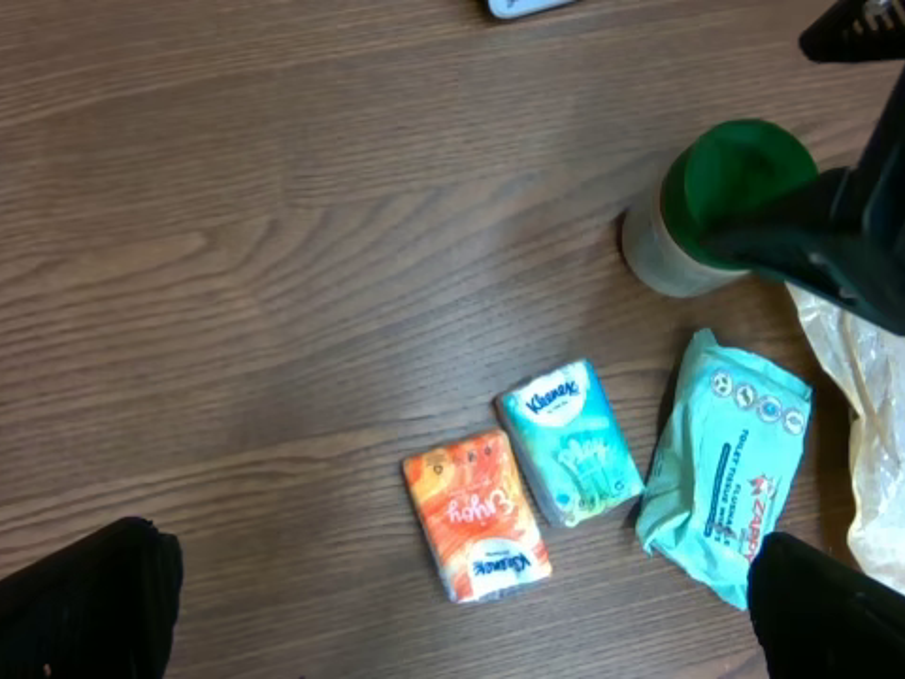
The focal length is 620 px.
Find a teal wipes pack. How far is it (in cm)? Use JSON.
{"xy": [728, 451], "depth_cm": 31.4}
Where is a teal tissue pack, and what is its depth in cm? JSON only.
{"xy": [557, 414], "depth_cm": 30.3}
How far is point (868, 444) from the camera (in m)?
0.31
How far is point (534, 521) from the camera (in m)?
0.32
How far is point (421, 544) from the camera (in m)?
0.32
